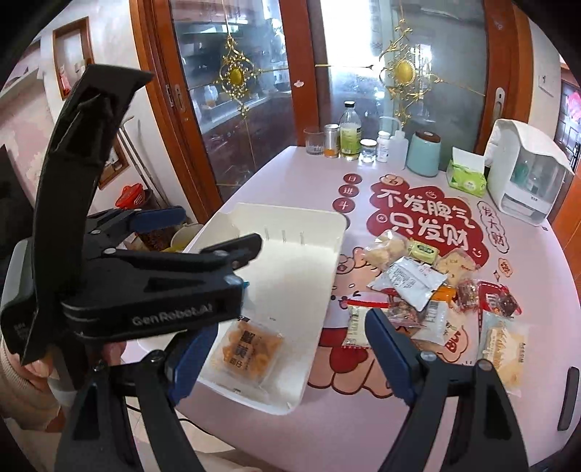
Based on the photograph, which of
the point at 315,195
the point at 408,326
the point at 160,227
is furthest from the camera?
the point at 315,195

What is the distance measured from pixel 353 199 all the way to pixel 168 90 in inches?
42.84

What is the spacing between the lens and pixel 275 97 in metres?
0.71

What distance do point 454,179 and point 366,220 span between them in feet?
1.21

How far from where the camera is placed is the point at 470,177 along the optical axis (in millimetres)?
490

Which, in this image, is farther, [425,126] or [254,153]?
[254,153]

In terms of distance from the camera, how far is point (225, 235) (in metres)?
0.44

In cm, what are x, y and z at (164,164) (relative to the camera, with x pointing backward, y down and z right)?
(-114.2, -52.8, -78.6)

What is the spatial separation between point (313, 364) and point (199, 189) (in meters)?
1.24

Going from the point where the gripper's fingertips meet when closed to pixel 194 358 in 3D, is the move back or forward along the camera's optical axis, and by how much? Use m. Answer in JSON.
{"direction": "back", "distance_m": 0.048}

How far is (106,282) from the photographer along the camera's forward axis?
0.07 metres

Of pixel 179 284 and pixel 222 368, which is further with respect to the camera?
pixel 222 368

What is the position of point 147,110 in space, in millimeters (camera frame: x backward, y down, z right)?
(-865, -778, -806)

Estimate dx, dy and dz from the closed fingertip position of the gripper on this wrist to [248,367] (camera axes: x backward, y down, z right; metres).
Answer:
(-0.127, 0.116, -0.056)

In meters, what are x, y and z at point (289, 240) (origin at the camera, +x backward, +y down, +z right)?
(-0.448, -0.018, -0.003)

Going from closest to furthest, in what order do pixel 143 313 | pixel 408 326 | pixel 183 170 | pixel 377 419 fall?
pixel 143 313 < pixel 377 419 < pixel 408 326 < pixel 183 170

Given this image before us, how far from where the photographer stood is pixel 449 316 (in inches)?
11.34

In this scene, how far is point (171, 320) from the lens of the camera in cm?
7.6

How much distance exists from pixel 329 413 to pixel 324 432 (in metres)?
0.03

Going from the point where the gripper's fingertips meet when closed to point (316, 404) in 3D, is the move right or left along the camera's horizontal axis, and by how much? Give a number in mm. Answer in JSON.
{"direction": "right", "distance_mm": 33}

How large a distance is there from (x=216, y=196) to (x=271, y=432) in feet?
4.19

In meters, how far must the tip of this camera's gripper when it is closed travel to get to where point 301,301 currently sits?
0.24

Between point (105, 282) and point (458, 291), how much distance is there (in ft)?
1.45

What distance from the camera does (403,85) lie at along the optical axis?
497 millimetres

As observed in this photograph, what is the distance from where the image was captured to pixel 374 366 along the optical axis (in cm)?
27.4

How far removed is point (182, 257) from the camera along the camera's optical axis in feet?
0.33

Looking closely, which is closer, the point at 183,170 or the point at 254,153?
the point at 254,153
